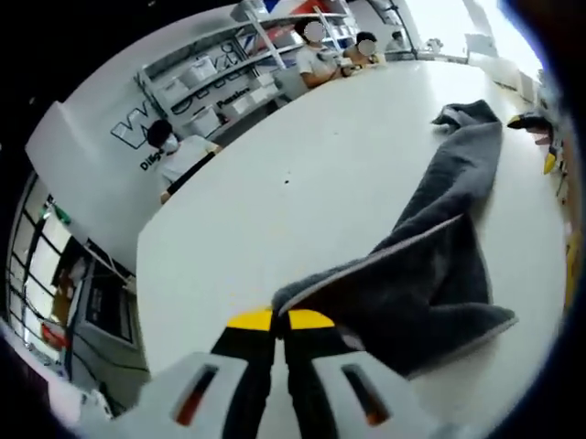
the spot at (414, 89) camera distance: 536 millimeters
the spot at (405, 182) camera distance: 273 millimeters
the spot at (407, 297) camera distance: 133 millimeters
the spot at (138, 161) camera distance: 2123 millimeters
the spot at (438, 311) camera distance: 113 millimeters
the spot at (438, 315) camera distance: 110 millimeters
